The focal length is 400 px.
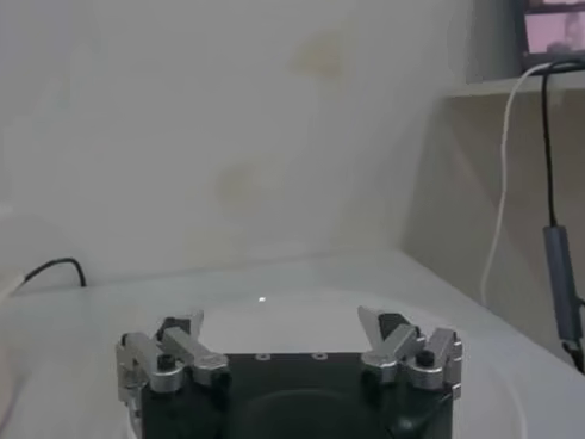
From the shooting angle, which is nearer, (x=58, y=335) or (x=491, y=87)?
(x=58, y=335)

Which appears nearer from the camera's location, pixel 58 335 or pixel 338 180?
pixel 58 335

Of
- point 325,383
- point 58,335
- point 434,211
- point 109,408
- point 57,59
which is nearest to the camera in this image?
point 325,383

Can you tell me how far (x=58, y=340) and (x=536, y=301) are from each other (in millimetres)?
823

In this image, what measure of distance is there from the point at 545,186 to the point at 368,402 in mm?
737

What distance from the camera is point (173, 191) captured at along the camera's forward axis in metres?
0.59

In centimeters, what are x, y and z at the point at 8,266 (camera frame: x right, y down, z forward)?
(-42.4, 7.0, 55.7)

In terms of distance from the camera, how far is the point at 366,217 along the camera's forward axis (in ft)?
2.22

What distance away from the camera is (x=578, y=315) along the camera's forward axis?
0.43 metres

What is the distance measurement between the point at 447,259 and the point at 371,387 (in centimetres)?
64.0

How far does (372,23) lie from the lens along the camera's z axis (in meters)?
0.60

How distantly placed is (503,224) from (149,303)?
2.059 feet

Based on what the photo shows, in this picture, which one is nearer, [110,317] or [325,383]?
[325,383]

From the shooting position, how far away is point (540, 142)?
0.70m

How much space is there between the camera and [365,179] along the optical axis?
25.99 inches

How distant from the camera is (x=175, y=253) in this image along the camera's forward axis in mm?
613

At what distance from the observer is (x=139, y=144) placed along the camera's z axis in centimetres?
56.3

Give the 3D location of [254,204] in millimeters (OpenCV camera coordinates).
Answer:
(-61, -23, 625)

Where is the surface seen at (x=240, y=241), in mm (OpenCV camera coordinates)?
(-85, 36, 634)

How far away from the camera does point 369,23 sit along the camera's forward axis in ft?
1.98

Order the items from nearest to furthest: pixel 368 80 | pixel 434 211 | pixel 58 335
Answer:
pixel 58 335 < pixel 368 80 < pixel 434 211

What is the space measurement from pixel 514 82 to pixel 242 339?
18.43 inches

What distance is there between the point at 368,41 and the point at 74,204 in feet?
1.65
